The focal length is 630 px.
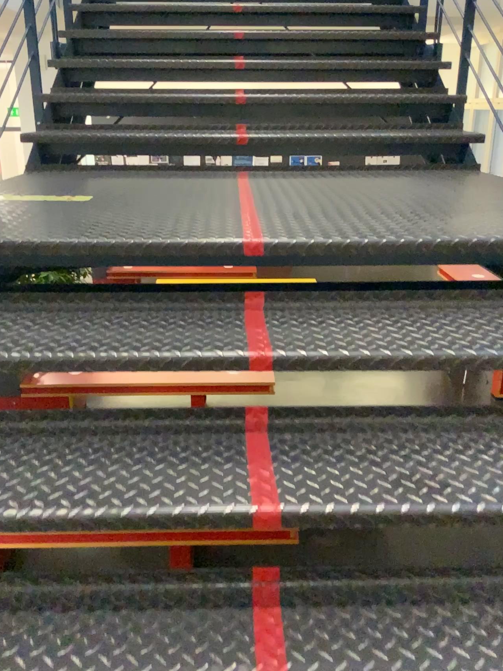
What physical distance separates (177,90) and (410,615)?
293 centimetres

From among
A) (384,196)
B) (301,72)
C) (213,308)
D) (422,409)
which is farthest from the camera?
(301,72)

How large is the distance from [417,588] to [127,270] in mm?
970

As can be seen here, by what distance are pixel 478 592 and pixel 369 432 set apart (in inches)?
13.9

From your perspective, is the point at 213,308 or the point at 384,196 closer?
the point at 213,308

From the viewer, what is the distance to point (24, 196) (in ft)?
6.70

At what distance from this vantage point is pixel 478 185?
2.32 metres

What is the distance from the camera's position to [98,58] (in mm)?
3415

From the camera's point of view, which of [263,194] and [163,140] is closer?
[263,194]

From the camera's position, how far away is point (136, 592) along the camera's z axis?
1.13 meters

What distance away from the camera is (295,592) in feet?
3.71

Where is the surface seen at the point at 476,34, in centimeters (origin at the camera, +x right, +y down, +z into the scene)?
(112, -150, 311)

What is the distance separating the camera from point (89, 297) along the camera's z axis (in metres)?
1.56

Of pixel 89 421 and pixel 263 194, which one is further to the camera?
pixel 263 194

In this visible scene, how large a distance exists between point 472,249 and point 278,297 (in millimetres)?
497

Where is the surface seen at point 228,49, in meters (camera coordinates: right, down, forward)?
(-0.14, -1.66, 3.60)

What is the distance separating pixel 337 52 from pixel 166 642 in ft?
11.0

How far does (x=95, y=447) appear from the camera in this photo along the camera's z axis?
4.14 feet

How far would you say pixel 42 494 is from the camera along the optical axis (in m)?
1.11

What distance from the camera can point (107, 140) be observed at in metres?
2.94

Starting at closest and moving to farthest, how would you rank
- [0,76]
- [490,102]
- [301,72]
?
1. [0,76]
2. [490,102]
3. [301,72]

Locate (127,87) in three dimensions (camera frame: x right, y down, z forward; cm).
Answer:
(-65, -131, 328)

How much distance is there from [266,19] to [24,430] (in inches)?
129
